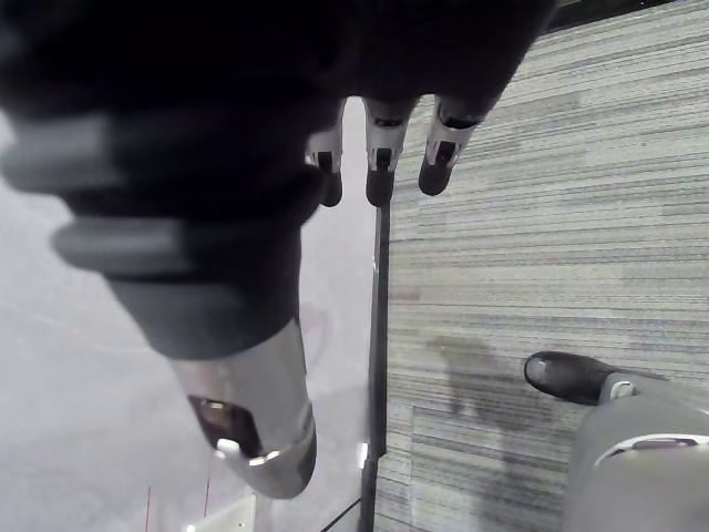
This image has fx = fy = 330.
Query: Which is nearest the camera out of the spot at pixel (659, 54) and the spot at pixel (684, 442)? Tell me briefly.
Result: It's the spot at pixel (684, 442).
Query: If you measured straight from the spot at pixel (684, 442) to the spot at pixel (381, 467) with a ruler, what would you get? Roughly is fine. Tell me briefly.
Result: Looks like 555mm.
Query: What distance separates the spot at pixel (659, 54) from the spot at pixel (396, 122)? Roughly is fine. Tell me briefly.
Result: Looks like 704mm.
Query: What is the direct line distance between the spot at pixel (605, 126) and the spot at pixel (102, 469)? Roughly is fine. Tell me briefly.
Result: About 795mm, straight-line.
Query: The spot at pixel (396, 122) — depth? Roughly is fine. Tell me briefly.
Result: 136mm, roughly.
Query: what depth is the spot at pixel (381, 467) at
Roughly is fine. Tell me briefly.
Result: That's 639mm.
